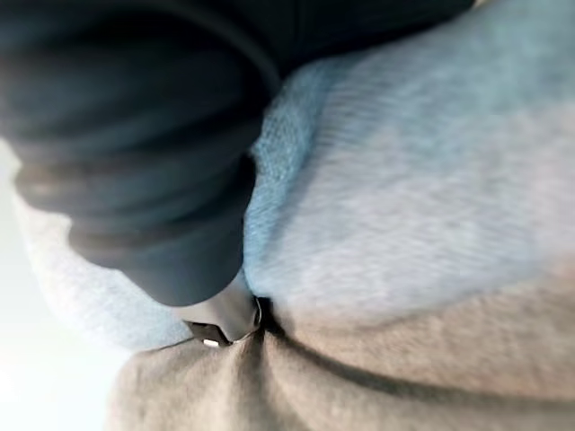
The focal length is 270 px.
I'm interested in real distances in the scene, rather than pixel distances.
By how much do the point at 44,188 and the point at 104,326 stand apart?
0.072 m

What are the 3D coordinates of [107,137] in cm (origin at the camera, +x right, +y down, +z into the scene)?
(-2.4, -1.3, 3.8)

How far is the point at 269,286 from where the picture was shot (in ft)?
0.258

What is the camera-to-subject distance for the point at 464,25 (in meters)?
0.049

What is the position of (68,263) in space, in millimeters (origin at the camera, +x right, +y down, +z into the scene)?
(-66, 11, 84)

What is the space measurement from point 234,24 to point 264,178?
3.0 cm

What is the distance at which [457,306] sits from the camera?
62 mm

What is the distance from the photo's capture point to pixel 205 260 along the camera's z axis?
0.062m

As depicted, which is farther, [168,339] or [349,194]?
[168,339]

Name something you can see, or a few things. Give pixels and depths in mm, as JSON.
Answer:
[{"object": "cushion", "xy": [405, 197], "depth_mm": 60}]

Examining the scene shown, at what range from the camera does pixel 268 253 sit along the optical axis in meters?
0.075

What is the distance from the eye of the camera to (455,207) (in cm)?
5.6

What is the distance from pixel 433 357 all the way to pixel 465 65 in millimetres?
62

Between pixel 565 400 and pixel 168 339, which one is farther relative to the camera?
pixel 168 339

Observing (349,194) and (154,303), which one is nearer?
(349,194)

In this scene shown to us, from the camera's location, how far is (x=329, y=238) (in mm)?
69

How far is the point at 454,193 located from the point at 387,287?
26mm

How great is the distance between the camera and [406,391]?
66 millimetres
